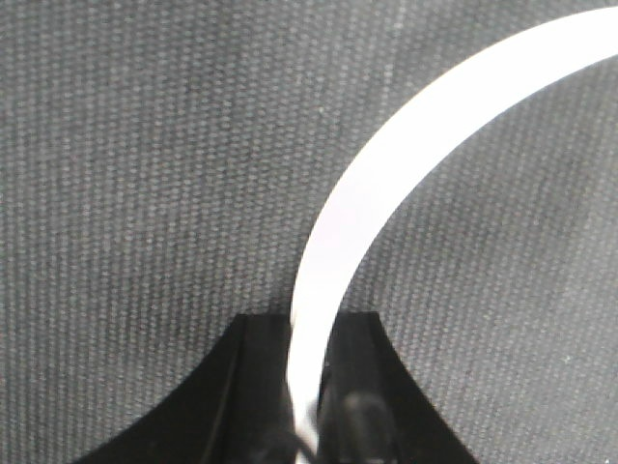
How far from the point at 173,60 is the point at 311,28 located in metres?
0.030

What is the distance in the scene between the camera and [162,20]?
10.0cm

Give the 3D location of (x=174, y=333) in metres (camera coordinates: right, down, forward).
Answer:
(-0.032, 0.032, 0.123)

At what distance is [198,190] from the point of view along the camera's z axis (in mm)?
112

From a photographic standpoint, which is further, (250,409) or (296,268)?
(296,268)

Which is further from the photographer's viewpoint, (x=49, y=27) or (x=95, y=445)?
(x=95, y=445)

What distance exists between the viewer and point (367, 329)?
0.098 metres

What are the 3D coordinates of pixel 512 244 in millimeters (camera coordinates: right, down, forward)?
(51, 8, 114)

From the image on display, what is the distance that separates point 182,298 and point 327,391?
0.047 meters

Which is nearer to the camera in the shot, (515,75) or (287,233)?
(515,75)

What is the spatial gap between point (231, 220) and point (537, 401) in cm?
9.3

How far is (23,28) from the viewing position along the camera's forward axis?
10.0cm

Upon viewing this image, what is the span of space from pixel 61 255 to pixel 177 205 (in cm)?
3.1

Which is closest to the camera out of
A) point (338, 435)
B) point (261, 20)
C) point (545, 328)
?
point (338, 435)

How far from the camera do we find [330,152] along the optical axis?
0.356ft

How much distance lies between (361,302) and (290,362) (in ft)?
0.099

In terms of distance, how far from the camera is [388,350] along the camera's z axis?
0.302 feet

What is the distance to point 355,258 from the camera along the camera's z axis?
0.098 meters

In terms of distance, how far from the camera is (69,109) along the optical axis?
0.346ft

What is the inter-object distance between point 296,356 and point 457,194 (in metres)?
0.052

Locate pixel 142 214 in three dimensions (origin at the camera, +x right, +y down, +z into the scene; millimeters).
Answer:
(-37, 1, 113)

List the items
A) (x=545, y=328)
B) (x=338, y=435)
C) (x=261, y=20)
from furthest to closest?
(x=545, y=328) > (x=261, y=20) > (x=338, y=435)

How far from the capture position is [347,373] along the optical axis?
0.087 m
